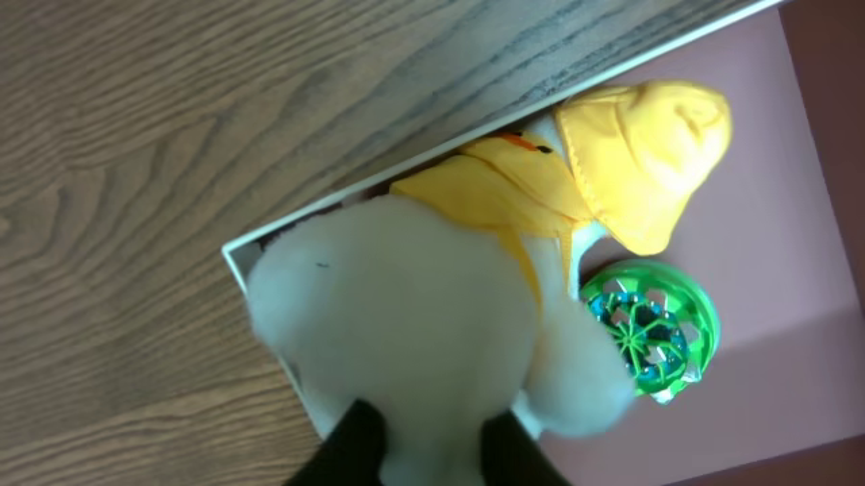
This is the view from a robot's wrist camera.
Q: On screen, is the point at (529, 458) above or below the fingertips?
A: below
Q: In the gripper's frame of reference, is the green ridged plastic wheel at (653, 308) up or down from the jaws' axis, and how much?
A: down 0.022 m
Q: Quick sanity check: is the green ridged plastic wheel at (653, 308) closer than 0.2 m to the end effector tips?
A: yep
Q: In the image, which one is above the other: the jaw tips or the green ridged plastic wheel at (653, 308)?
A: the green ridged plastic wheel at (653, 308)
